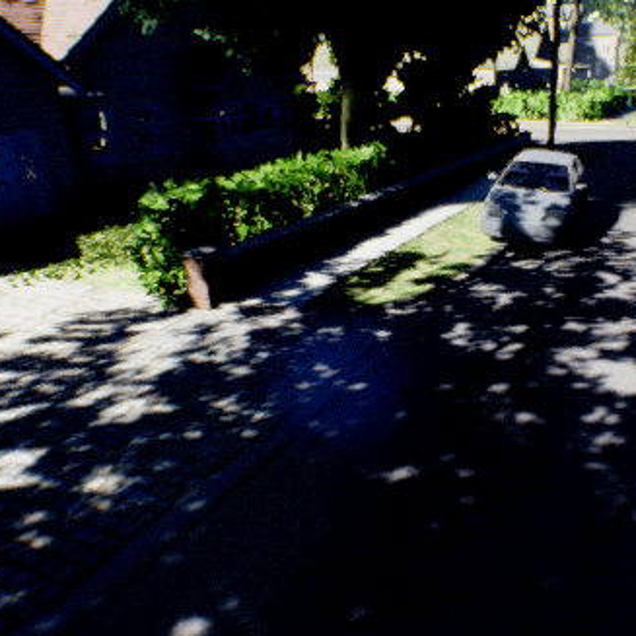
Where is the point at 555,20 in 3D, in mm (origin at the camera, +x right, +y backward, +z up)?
(6393, -15510, 8073)

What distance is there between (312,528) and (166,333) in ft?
16.8

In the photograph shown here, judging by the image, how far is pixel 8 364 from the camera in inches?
370

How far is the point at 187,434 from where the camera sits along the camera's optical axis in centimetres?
710

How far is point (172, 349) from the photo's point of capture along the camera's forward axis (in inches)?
366

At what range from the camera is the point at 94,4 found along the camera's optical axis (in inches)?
776

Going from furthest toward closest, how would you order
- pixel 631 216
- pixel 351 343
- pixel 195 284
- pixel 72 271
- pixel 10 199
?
pixel 10 199
pixel 631 216
pixel 72 271
pixel 195 284
pixel 351 343

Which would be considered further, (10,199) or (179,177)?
(179,177)

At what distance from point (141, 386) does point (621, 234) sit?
34.7ft

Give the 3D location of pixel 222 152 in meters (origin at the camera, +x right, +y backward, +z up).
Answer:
(-3.27, -23.23, 6.01)

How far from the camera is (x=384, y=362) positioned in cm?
824

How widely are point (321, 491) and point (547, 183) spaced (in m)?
9.69

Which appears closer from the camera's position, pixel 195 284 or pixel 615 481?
pixel 615 481

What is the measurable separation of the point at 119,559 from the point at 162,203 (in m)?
6.45

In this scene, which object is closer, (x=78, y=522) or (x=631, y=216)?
(x=78, y=522)

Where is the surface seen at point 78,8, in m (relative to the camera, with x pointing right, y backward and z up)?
(-7.00, -19.95, 9.36)

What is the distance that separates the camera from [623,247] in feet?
40.0

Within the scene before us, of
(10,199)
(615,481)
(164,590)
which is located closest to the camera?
(164,590)

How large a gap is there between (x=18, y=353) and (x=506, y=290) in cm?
740

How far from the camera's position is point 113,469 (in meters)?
6.63

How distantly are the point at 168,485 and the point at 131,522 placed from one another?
509mm

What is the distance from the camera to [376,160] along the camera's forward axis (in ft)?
50.0

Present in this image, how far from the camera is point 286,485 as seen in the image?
241 inches
